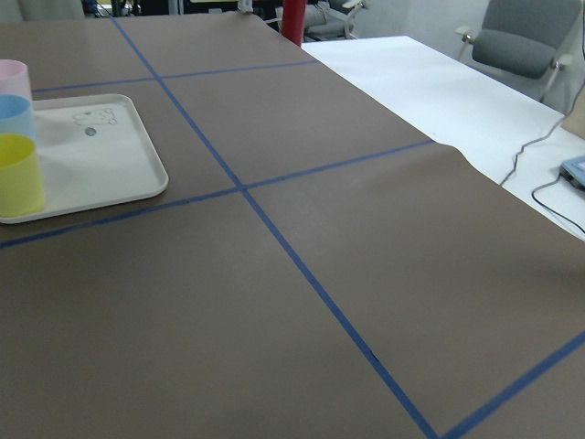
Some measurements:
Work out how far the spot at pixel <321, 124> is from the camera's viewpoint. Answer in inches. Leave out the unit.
31.4

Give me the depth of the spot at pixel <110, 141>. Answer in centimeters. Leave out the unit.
67.1

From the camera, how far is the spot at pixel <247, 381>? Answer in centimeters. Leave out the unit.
39.3

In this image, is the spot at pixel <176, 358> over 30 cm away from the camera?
Yes.

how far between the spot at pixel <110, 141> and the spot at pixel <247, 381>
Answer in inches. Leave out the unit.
18.2

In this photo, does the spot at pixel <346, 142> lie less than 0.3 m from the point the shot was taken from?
No.

